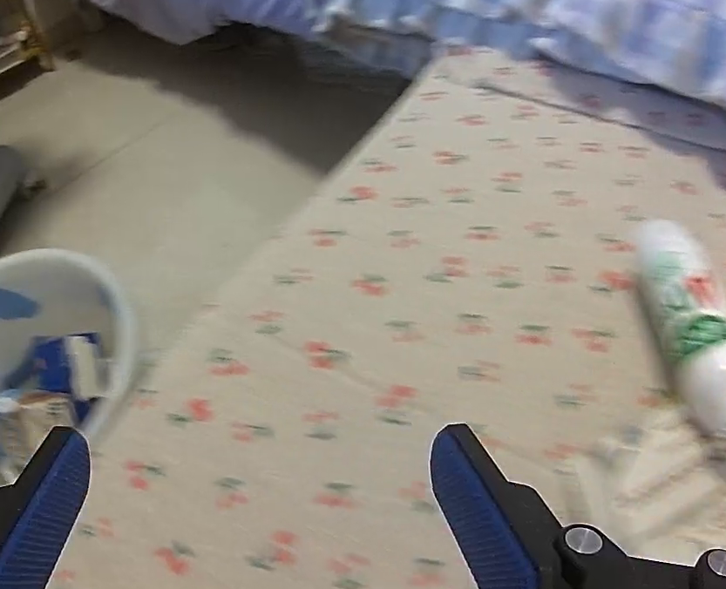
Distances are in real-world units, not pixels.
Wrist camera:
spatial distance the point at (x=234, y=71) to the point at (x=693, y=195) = 41.4 inches
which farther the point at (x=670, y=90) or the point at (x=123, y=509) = the point at (x=670, y=90)
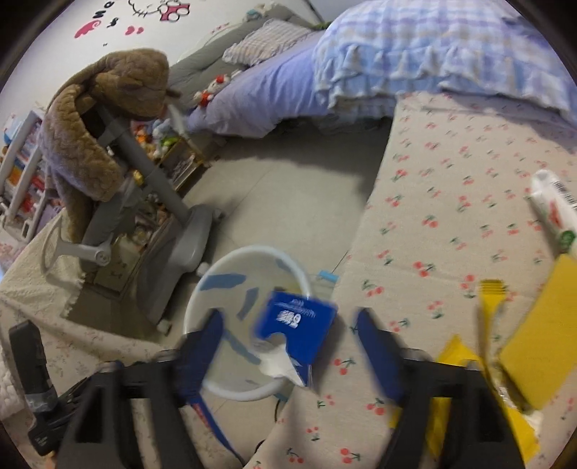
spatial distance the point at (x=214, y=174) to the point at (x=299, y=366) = 55.7 inches
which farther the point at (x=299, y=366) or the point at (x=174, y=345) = the point at (x=174, y=345)
